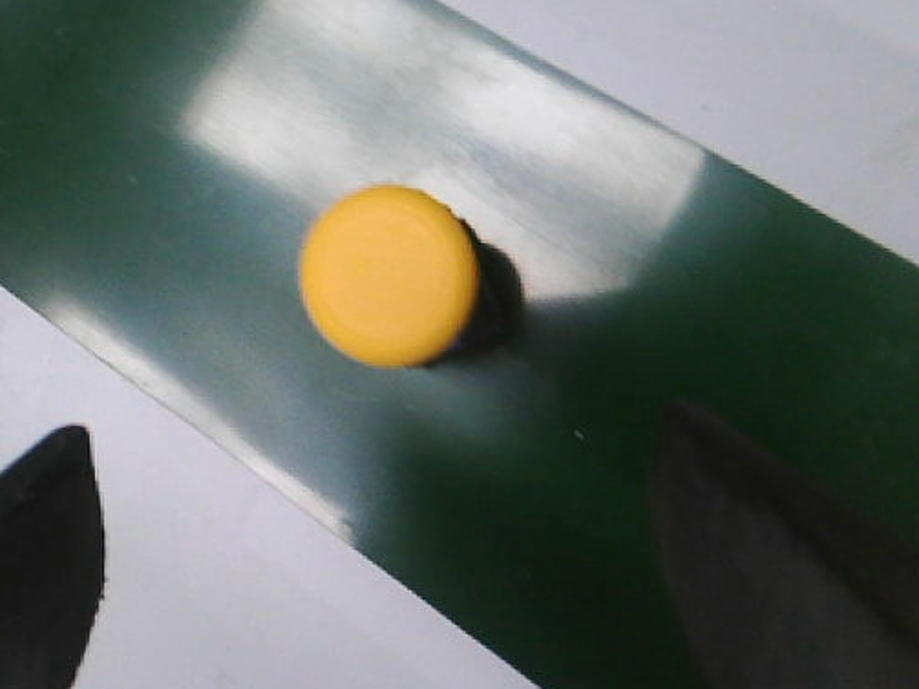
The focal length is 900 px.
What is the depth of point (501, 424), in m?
0.25
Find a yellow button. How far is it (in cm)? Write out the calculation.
Location: (386, 260)
Edge pixels: (325, 213), (453, 341)
Size in the image = sqrt((453 - 325)^2 + (341 - 213)^2) = 181 px
Actual size: about 3.4 cm
Distance = focal length * actual size / size in the image = 900 * 3.4 / 181 = 16.9 cm
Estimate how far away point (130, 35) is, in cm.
29.1
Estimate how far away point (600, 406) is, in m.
0.25
